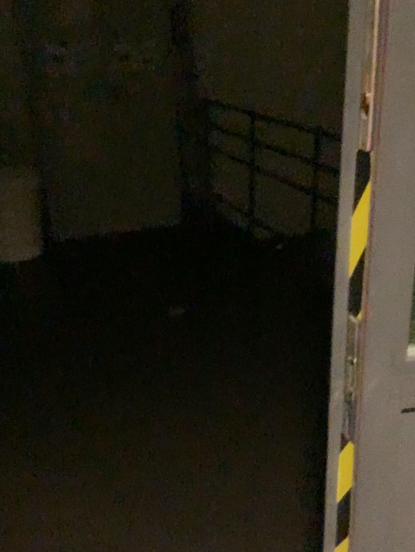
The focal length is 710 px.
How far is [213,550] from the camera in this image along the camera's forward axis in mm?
2141

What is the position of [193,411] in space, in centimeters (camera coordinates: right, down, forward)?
(-6, 56, 291)

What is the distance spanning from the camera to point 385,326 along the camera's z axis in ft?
3.17

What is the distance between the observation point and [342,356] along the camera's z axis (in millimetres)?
1021

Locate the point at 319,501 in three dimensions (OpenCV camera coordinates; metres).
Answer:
(0.18, 0.36, 1.13)

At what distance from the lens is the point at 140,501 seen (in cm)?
237

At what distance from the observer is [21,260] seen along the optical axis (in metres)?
4.77

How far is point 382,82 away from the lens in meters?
0.85

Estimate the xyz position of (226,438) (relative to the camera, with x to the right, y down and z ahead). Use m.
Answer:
(0.07, 0.62, 2.71)

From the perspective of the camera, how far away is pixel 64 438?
276 cm

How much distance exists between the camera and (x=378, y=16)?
831mm

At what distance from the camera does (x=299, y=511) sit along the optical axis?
7.67ft
